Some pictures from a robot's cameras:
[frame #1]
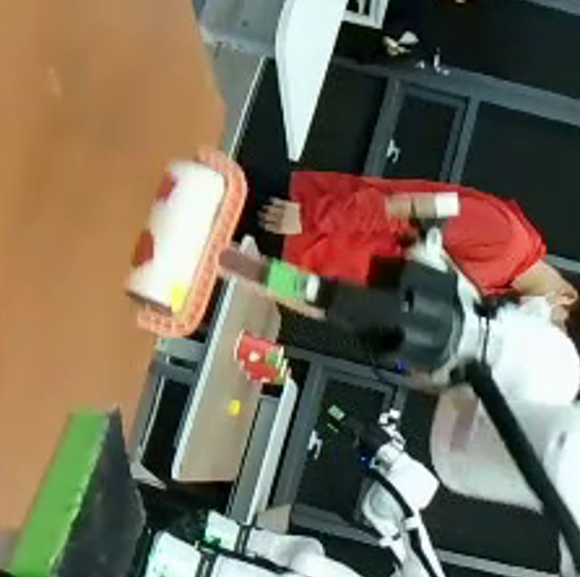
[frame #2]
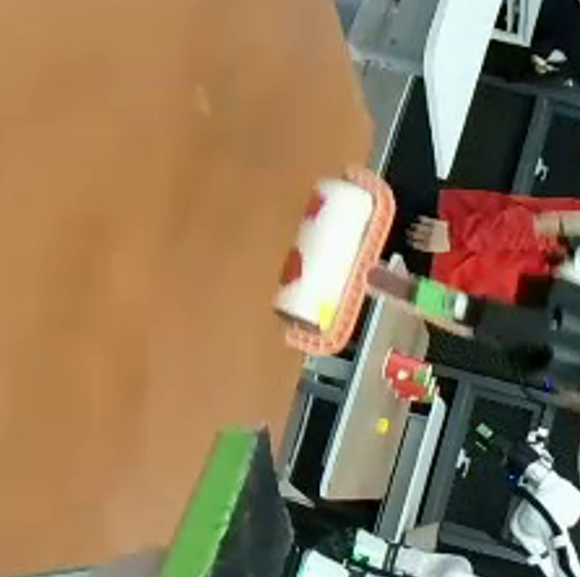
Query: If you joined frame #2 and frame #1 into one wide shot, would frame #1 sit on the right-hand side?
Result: yes
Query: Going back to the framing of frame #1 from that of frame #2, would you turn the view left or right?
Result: right
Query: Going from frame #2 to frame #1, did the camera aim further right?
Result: yes
